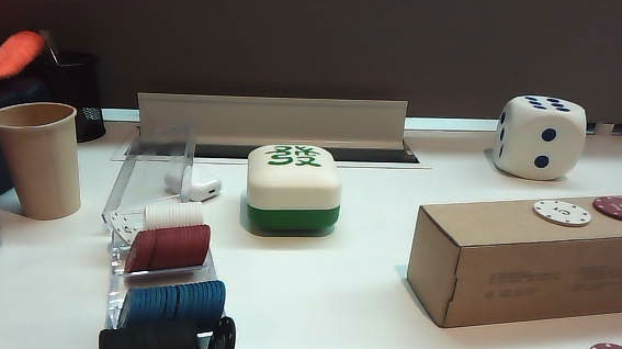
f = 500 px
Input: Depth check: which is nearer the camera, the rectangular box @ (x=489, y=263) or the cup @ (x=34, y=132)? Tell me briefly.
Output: That's the rectangular box.
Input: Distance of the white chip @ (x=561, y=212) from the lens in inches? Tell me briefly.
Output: The camera is 14.3 in from the white chip @ (x=561, y=212).
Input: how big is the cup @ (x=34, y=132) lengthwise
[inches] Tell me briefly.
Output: It's 4.2 in long.
